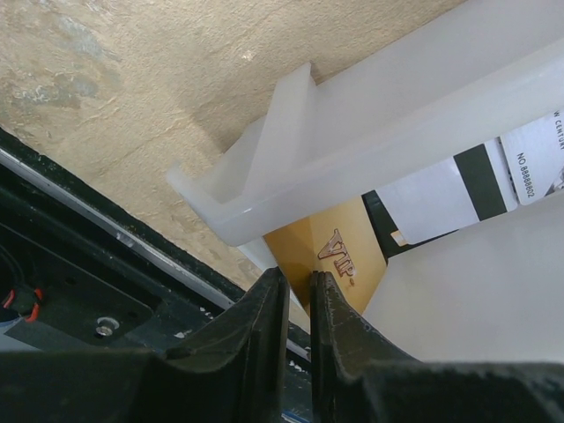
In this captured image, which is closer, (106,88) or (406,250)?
(106,88)

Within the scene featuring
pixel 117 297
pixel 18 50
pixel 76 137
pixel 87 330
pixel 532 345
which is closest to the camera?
pixel 532 345

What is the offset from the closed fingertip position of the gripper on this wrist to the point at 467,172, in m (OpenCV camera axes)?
(0.073, -0.042, 0.010)

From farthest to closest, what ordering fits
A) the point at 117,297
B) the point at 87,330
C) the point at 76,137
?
the point at 87,330 > the point at 117,297 > the point at 76,137

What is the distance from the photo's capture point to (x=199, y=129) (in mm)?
168

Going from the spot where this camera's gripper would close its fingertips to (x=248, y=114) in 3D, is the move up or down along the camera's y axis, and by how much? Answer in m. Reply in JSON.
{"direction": "up", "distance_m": 0.065}

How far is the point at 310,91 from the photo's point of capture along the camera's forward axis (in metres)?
0.137

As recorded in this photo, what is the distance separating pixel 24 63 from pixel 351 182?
14.5cm

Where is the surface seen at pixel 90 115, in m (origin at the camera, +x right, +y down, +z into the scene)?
(-0.081, -0.041, 0.170)

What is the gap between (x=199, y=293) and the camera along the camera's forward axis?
0.825 feet

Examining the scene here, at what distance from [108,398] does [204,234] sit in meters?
0.180

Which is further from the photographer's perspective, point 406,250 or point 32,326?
point 32,326

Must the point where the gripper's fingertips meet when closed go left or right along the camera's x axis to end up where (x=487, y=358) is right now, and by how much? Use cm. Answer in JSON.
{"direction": "right", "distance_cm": 7.2}

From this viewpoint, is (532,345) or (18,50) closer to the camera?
(532,345)

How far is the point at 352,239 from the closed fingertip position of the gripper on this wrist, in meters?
0.033

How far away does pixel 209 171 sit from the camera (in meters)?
0.174

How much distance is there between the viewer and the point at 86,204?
224 millimetres

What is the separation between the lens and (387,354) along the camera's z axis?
0.073 m

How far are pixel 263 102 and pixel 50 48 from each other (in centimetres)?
8.2

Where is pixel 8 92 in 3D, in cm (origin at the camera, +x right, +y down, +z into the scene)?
(-11.2, -4.9, 16.7)

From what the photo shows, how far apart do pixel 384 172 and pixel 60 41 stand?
0.445 ft

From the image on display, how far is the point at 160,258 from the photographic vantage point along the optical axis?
240mm

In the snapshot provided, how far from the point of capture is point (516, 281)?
0.488ft

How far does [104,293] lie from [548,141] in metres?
0.248

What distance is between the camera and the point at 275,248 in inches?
4.93

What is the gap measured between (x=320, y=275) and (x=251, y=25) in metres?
0.092

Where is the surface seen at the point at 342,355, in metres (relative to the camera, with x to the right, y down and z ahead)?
(0.011, 0.027, 0.069)
